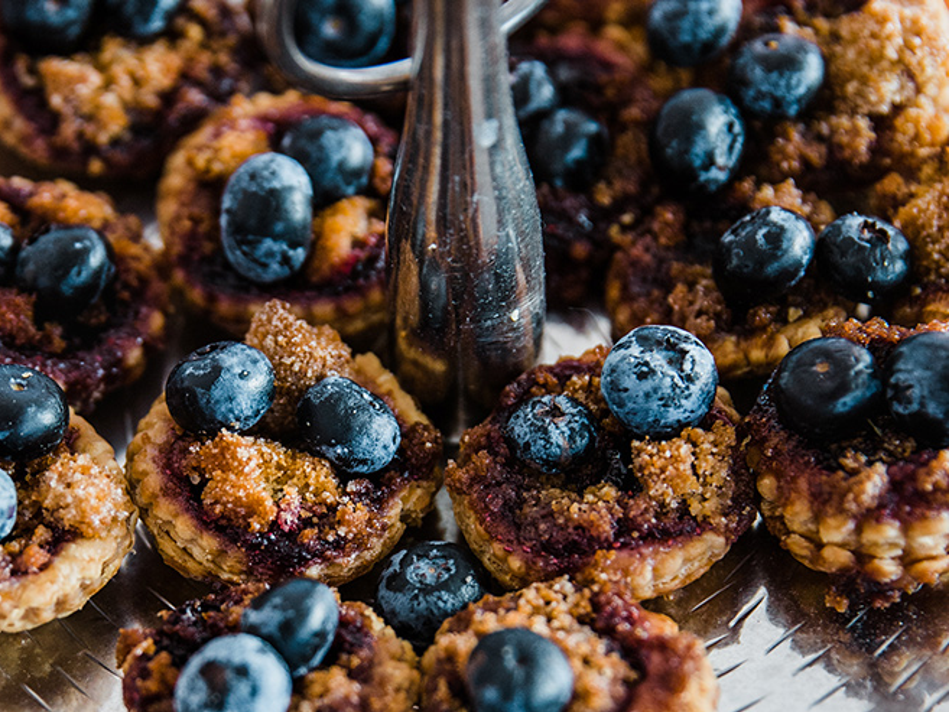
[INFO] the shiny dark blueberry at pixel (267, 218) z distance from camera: 300 mm
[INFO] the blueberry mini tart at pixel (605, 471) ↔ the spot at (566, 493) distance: 8 mm
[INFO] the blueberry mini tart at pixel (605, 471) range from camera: 282 mm
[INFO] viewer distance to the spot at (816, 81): 308 mm
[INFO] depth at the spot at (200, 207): 318 mm
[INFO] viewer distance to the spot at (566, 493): 279 mm
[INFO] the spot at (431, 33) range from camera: 258 mm
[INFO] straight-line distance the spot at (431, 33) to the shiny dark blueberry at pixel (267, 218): 52 mm
